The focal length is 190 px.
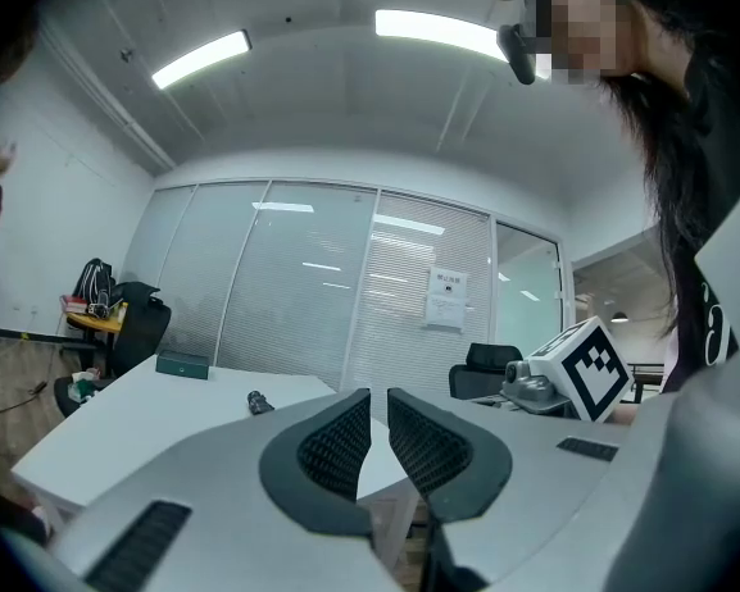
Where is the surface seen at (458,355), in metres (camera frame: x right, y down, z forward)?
(0.670, 0.456, 1.354)

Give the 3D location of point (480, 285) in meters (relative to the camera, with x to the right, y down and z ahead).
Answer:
(0.907, -0.089, 1.457)

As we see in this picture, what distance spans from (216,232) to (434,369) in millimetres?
2283

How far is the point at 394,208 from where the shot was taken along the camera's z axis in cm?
158.4

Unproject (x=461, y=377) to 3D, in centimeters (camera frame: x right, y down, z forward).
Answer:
(54.1, 48.9, 103.9)

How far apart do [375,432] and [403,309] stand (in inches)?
36.32

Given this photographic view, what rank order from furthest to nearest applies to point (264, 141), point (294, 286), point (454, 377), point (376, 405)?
point (264, 141)
point (294, 286)
point (376, 405)
point (454, 377)

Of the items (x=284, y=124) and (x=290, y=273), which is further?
(x=284, y=124)

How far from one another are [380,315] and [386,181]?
48.78 inches

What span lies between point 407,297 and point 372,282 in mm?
287

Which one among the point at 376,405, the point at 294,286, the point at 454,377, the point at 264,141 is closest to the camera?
the point at 454,377

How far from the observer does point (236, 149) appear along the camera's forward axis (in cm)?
170.0

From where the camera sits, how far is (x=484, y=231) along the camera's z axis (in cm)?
155.2

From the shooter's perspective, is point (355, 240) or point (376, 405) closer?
point (376, 405)

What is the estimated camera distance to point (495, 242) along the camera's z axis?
4.964ft

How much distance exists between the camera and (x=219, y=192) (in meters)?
1.63

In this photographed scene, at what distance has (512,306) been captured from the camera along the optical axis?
1.46 meters

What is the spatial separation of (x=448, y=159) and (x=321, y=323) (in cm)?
203.8

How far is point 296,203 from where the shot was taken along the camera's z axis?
159.4 centimetres

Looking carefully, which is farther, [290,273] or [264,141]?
[264,141]

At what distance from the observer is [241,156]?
1.68 m

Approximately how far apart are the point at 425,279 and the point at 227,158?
258.8cm

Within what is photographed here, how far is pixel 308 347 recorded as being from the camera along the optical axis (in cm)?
136.7
